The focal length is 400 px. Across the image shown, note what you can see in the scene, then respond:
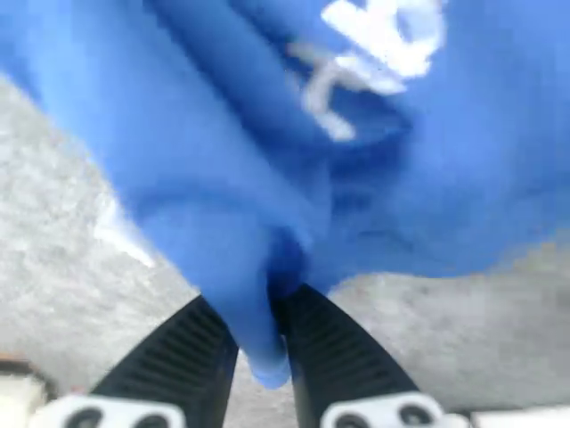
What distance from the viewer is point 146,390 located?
0.08 metres

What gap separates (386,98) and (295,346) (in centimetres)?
6.6

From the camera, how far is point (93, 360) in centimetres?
21.3

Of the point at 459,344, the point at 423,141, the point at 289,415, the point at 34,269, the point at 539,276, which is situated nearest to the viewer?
the point at 423,141

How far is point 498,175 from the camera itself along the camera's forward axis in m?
0.11

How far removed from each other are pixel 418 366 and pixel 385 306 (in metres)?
0.04

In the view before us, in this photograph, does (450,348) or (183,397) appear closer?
(183,397)

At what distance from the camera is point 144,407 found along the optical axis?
73mm

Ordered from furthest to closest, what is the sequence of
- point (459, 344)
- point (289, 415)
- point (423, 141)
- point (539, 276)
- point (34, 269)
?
1. point (289, 415)
2. point (34, 269)
3. point (459, 344)
4. point (539, 276)
5. point (423, 141)

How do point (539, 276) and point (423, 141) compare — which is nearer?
point (423, 141)

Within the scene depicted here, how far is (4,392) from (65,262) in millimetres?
115

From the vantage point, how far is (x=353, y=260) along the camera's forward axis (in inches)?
5.12

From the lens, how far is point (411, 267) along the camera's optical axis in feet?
0.42

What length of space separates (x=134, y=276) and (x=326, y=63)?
0.12 metres

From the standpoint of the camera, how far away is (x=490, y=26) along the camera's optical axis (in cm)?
9.0

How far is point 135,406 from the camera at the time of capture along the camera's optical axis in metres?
0.07

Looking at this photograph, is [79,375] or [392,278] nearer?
[392,278]

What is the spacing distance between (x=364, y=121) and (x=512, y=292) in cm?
8.2

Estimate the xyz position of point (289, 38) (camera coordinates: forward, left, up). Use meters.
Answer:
(0.097, 0.001, 0.042)

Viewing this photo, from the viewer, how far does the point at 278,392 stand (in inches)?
7.83

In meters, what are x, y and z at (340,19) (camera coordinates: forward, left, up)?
(0.094, -0.011, 0.045)

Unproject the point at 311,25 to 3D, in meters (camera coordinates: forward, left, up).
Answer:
(0.094, -0.004, 0.044)
